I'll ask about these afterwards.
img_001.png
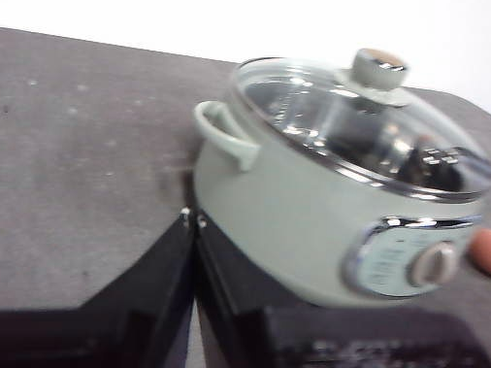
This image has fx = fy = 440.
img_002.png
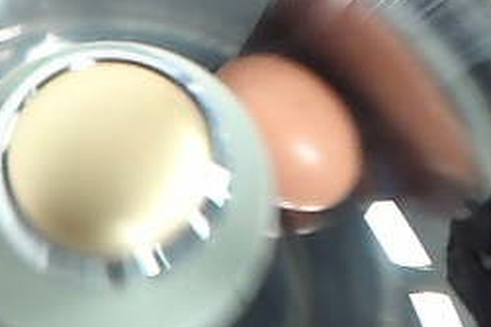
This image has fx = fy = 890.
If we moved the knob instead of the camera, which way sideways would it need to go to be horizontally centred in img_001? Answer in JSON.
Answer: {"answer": "left"}
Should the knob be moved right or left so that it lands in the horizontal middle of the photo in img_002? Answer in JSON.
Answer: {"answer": "right"}
